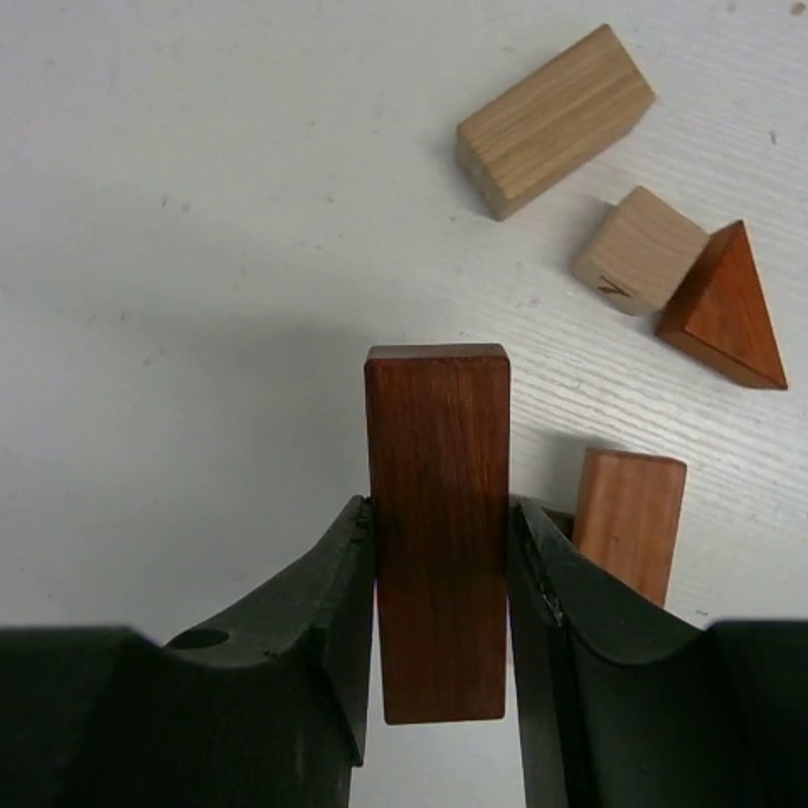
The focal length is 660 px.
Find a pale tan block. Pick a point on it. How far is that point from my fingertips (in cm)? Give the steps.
Where the fingertips would meet: at (442, 512), depth ~ 14.9 cm
Pale tan block: at (647, 244), depth ~ 21.3 cm
Ahead = object depth - fingertip depth = 21.3 - 14.9 = 6.4 cm
Right of the fingertips ~ 6.5 cm
Down from the fingertips ~ -7.6 cm
Total distance = sqrt(ahead**2 + right**2 + down**2) = sqrt(6.4**2 + 6.5**2 + (-7.6)**2) = 11.9 cm
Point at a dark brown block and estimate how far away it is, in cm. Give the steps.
Pixel: (717, 320)
Opposite edges: (657, 333), (764, 304)
Size in pixels = sqrt((764 - 657)**2 + (333 - 304)**2) = 111 px
Physical size ~ 3.5 cm
Depth = focal length * physical size / size in pixels = 660 * 3.5 / 111 = 20.8 cm
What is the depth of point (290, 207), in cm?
23.8
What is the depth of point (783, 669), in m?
0.03
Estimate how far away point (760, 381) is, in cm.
22.4
